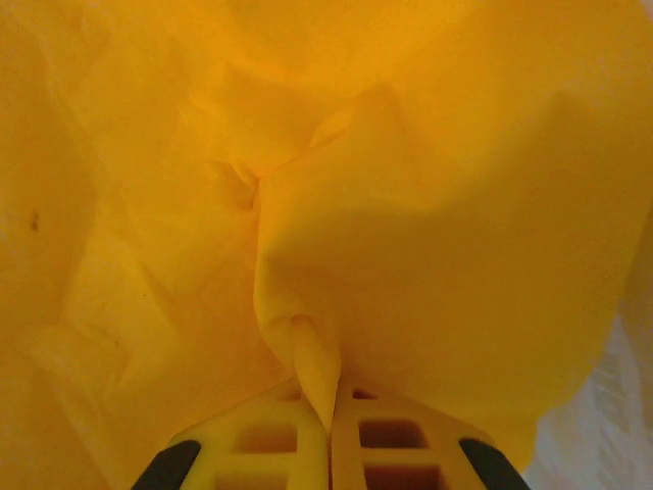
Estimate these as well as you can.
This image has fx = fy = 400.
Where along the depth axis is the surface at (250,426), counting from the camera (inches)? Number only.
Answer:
2.7
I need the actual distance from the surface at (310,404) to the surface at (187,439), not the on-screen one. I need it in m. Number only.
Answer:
0.022
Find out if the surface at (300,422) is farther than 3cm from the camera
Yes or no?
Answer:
Yes
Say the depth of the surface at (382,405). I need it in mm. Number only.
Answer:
74
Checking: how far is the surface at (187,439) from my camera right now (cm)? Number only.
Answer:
6.4
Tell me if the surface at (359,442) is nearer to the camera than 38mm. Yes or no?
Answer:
No
